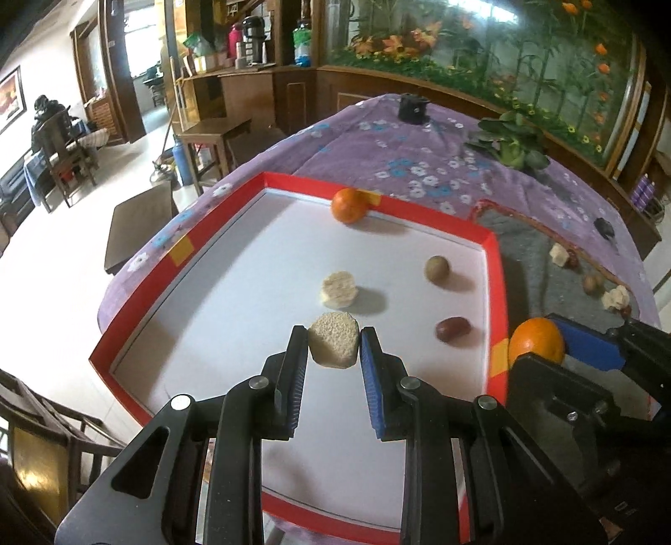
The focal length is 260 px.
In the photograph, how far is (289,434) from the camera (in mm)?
66

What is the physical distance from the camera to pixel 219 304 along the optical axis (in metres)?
0.18

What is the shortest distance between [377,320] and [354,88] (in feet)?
4.71

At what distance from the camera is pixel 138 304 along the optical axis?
0.16m

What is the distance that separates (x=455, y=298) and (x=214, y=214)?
23.2 cm

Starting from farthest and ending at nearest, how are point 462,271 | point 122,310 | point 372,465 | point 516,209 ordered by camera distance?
1. point 516,209
2. point 462,271
3. point 122,310
4. point 372,465

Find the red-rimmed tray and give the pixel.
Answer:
(497, 268)

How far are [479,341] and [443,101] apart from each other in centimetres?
133.4

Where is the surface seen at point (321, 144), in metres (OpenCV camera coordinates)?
(-0.017, -0.205, 0.375)

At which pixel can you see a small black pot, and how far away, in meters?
(413, 108), 0.457 meters

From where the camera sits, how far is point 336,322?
0.12 meters

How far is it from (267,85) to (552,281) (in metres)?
1.55

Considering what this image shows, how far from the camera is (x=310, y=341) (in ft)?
0.38

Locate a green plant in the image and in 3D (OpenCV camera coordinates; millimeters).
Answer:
(511,142), at (343, -251, 359)

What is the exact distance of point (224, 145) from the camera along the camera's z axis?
3.608ft

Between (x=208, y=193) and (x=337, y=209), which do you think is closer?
(x=337, y=209)

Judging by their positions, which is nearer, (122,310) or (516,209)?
(122,310)

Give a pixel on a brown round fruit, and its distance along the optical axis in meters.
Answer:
(437, 268), 0.196 meters

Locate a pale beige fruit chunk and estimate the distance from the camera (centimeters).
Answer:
[333,344], 11.5 centimeters

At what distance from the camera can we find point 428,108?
22.58 inches

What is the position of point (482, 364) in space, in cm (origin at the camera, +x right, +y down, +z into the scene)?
(11.1, 6.6, 15.9)

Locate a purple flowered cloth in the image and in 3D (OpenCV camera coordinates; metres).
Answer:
[419, 155], at (0.144, -0.197, 0.380)

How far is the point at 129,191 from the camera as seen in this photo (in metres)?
1.57
